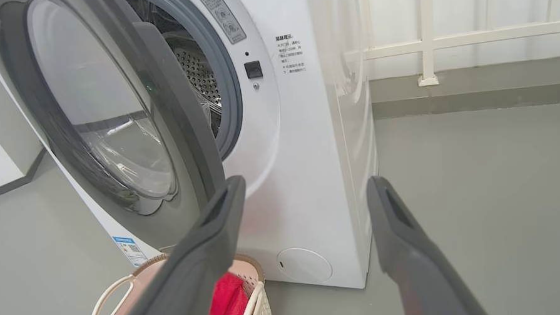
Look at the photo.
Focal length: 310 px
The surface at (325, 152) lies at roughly 39.8 centimetres from the camera.
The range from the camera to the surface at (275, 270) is 57.9 centimetres.
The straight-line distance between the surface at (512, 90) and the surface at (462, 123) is 18.6 centimetres.
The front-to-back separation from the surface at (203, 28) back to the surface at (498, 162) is 38.8 centimetres.
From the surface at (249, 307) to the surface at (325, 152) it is 24.0 centimetres.
